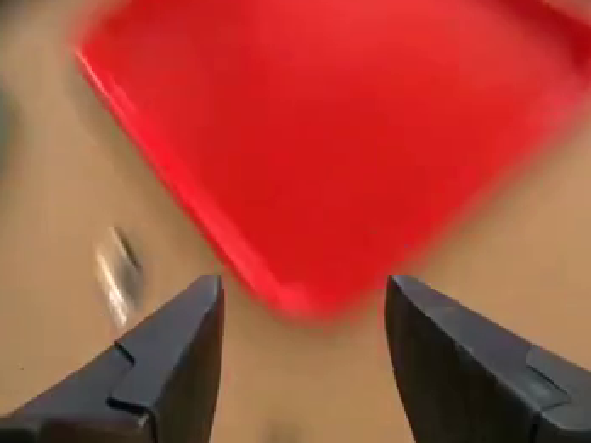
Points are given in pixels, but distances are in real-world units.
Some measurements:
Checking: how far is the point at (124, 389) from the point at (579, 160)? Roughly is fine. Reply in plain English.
About 38 centimeters.

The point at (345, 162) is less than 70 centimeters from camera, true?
yes

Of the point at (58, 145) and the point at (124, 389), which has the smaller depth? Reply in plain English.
That's the point at (124, 389).

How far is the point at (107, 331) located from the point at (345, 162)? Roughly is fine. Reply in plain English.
Close to 22 centimeters.

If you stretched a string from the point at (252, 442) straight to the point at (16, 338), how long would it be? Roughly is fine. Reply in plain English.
Roughly 21 centimeters in a straight line.

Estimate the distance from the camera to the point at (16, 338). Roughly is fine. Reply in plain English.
Approximately 43 centimeters.

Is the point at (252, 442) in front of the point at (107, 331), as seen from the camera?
yes

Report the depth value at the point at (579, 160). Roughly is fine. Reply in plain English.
Depth: 37 centimeters.

